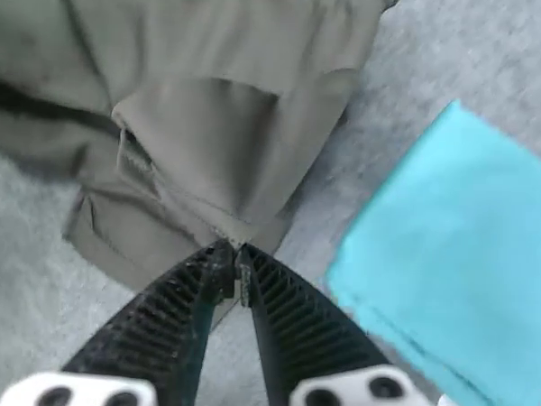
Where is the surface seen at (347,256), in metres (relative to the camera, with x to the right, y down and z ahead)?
(0.048, 0.033, 0.256)

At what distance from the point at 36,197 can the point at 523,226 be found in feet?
1.003

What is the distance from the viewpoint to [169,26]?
0.246 m

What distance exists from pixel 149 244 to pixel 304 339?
200 mm

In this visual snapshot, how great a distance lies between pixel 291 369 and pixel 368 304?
0.552ft

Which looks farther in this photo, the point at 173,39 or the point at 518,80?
the point at 518,80

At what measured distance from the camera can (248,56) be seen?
0.252 metres

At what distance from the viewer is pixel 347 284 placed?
24.8 centimetres

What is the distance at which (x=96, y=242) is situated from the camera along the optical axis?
26.7 cm

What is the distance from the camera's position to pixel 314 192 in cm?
28.4

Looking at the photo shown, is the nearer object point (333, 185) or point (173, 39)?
point (173, 39)

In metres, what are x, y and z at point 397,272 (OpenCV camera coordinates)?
(0.077, 0.042, 0.252)

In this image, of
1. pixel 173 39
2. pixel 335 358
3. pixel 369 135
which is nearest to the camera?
pixel 335 358

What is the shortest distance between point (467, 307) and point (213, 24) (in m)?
0.234

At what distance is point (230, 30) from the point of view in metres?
0.250

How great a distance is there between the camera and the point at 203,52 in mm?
250

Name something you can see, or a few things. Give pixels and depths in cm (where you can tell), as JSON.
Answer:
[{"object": "olive shirt", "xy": [204, 124]}, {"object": "teal shirt", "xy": [446, 233], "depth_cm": 25.8}]

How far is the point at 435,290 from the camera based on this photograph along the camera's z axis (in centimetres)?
25.5
